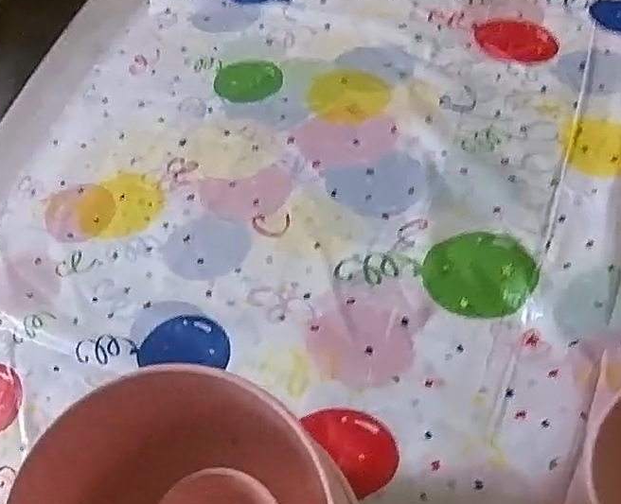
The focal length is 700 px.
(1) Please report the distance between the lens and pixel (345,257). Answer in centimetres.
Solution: 33.1
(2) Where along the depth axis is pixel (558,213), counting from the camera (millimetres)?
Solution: 319
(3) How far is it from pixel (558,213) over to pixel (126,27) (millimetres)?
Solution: 331
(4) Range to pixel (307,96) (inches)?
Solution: 15.7
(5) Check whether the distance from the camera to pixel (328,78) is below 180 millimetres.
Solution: No.
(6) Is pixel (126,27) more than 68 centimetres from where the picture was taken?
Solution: No.
